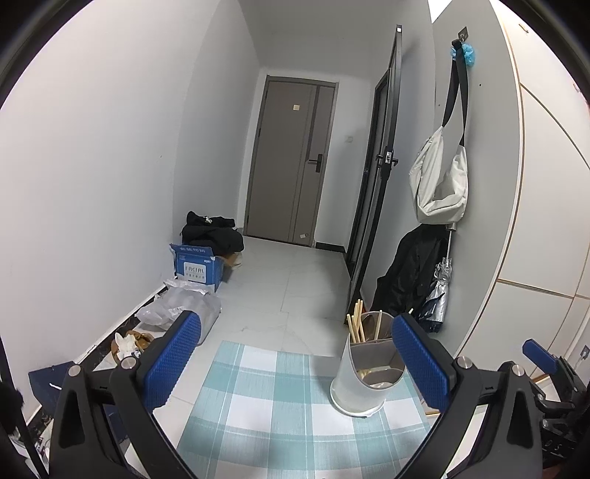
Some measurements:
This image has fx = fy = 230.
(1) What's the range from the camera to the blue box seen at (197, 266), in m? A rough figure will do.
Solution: I'd estimate 1.3 m.
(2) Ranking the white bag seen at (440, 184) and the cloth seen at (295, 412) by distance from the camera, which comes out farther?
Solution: The white bag, it's more distant.
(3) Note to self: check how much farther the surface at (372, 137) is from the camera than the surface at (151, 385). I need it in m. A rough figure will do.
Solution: My estimate is 1.9 m.
